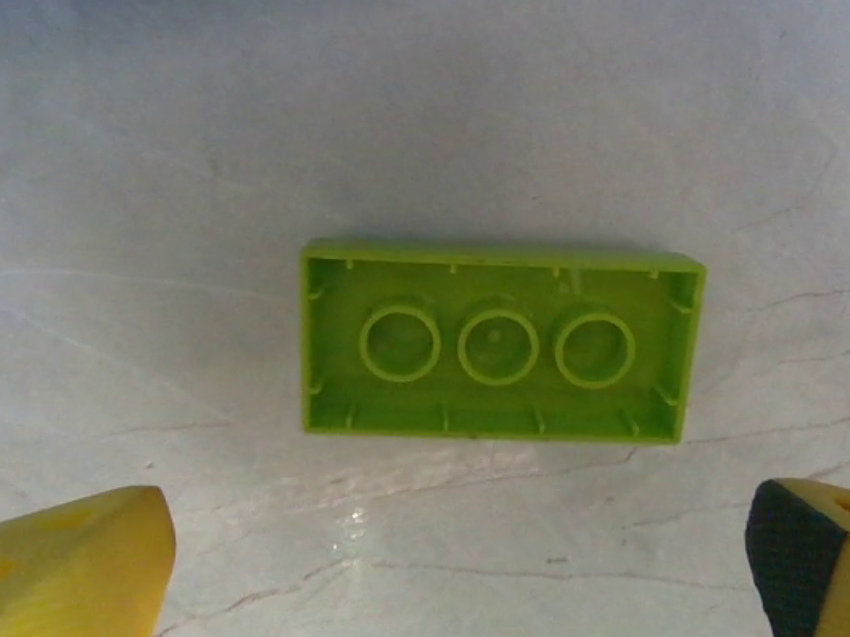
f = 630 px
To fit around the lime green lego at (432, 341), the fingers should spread 1.3 inches.
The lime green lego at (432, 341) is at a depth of 4.2 inches.
